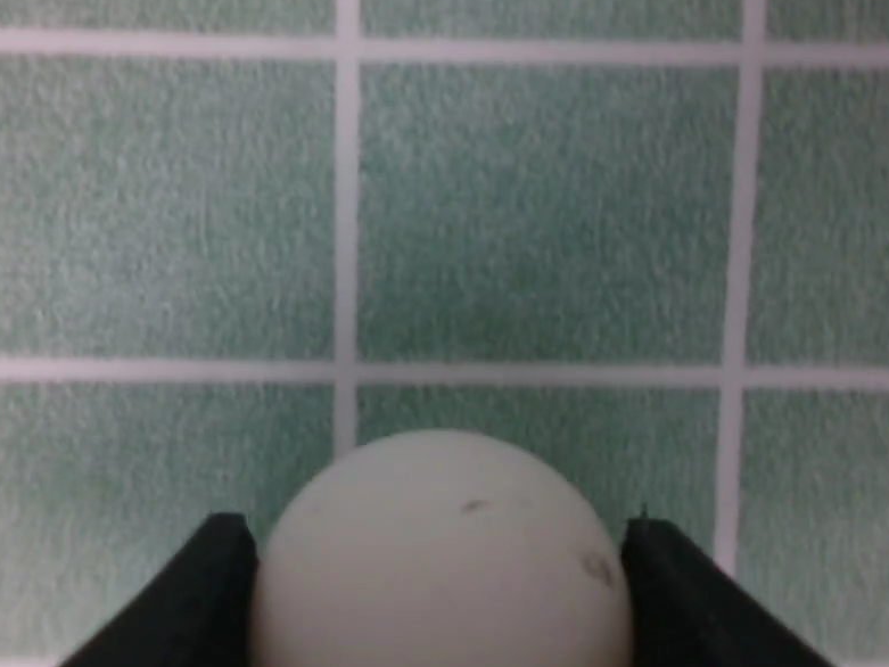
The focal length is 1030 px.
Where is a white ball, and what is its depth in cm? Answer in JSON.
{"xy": [439, 612], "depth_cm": 9.7}
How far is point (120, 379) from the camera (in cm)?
14.3
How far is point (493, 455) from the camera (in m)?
0.110
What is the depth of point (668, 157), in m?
0.139
